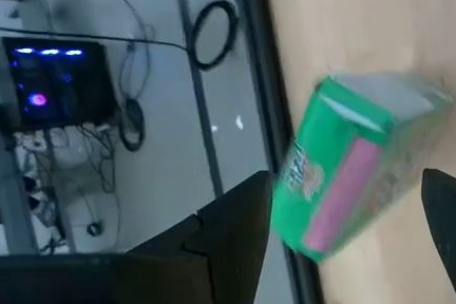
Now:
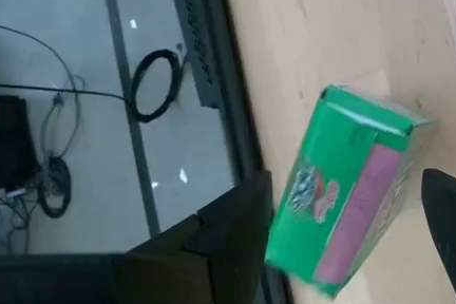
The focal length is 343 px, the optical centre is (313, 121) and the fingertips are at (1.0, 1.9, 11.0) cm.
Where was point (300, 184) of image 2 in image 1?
[294, 167]
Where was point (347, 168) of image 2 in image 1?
[331, 157]
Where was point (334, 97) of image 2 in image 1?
[326, 89]
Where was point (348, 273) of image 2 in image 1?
[336, 244]
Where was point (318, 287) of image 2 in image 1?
[307, 254]
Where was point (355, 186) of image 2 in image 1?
[337, 174]
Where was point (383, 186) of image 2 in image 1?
[365, 175]
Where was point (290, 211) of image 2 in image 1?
[287, 189]
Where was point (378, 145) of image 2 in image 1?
[360, 138]
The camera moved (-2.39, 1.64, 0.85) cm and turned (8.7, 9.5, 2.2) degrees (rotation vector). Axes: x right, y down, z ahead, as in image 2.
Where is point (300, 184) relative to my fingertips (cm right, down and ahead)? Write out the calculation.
Same point in image 1: (294, 167)
Lens distortion: small
Without the rotation = (294, 167) rotated by (-8.7, -9.5, -2.2) degrees = (237, 225)
Disparity in x = 237 − 300 = -63 px
Pixels from centre = 237 − 313 = -76 px
Depth = (focal length × move right − pixels from centre × move ahead) ÷ disparity = (343 × (-2.39) − (-76) × 0.85) ÷ (-63) = (-819.77 − (-64.6)) ÷ (-63) = -755.17 ÷ (-63) = 12.0 cm
Right of the camera = (x − centre x) × depth ÷ focal length = (300 − 313) × 12.0 ÷ 343 = -0.5 cm
Down from the camera = (y − centre y) × depth ÷ focal length = (184 − 121) × 12.0 ÷ 343 = 2.2 cm
From the fingertips = (right, down, depth) − fingertips = (-0.5, 2.2, 12.0) − (1.0, 1.9, 11.0) = (-1.5, 0.3, 1.0) cm
Between the fingers? maybe
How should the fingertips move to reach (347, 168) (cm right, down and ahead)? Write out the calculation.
Same point in image 1: (331, 157)
Lens distortion: small
Without the rotation = (331, 157) rotated by (-8.7, -9.5, -2.2) degrees = (276, 212)
Disparity in x = 276 − 347 = -71 px
Pixels from centre = 276 − 313 = -37 px
Depth = (focal length × move right − pixels from centre × move ahead) ÷ disparity = (343 × (-2.39) − (-37) × 0.85) ÷ (-71) = (-819.77 − (-31.45)) ÷ (-71) = -788.32 ÷ (-71) = 11.1 cm
Right of the camera = (x − centre x) × depth ÷ focal length = (347 − 313) × 11.1 ÷ 343 = 1.1 cm
Down from the camera = (y − centre y) × depth ÷ focal length = (168 − 121) × 11.1 ÷ 343 = 1.5 cm
From the fingertips = (right, down, depth) − fingertips = (1.1, 1.5, 11.1) − (1.0, 1.9, 11.0) = (0.1, -0.4, 0.1) cm
Between the fingers? yes
